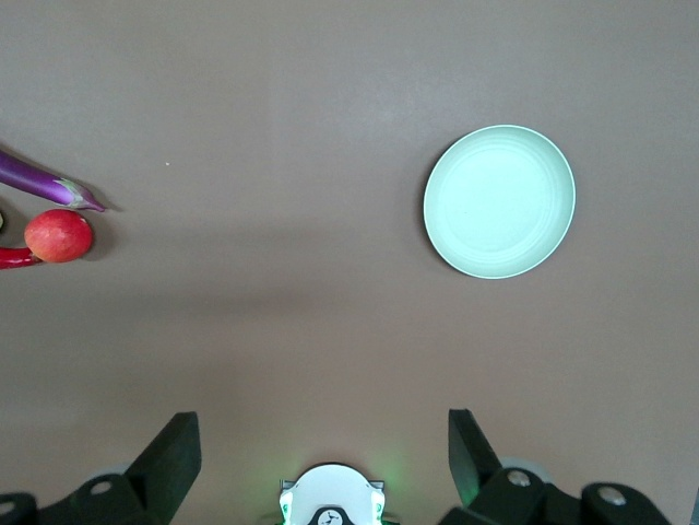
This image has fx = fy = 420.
Give me the range from the camera to the red fruit seen at <59, 235>. [cm]
Answer: Roughly 58.3 centimeters from the viewpoint.
will need to grip the green plate seen at <499, 202>, how wide is it
[cm]
Answer: I'd say 22.4 centimeters.
In this picture, how far from the camera is the eggplant seen at <44, 185> (cm)?
Answer: Its depth is about 58.9 centimeters.
